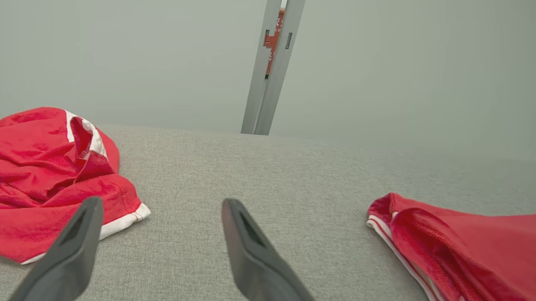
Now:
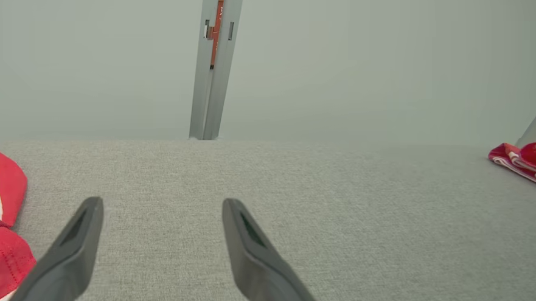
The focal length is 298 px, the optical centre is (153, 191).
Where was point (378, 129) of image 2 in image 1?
[429, 143]
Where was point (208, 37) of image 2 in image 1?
[266, 45]
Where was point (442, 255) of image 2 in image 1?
hidden
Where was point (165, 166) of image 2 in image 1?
[228, 150]
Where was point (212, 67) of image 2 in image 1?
[266, 77]
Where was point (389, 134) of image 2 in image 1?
[440, 148]
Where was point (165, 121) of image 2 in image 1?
[219, 121]
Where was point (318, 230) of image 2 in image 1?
[359, 204]
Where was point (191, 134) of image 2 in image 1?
[242, 134]
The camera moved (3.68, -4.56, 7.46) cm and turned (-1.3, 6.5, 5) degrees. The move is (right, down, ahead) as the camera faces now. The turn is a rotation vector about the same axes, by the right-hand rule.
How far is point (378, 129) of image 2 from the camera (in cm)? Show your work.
Match in image 1: (429, 143)
Lens distortion: too large to triangulate
Estimated depth ≈ 78.5 cm
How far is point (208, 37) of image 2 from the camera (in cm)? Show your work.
Match in image 1: (266, 45)
Lens distortion: small
Corrected for the turn = (266, 45) rotated by (1.3, -6.5, -5) degrees = (217, 34)
Parallax in x = 217 - 208 = 9 px, too small to triangulate
Estimated depth ≈ 63.0 cm
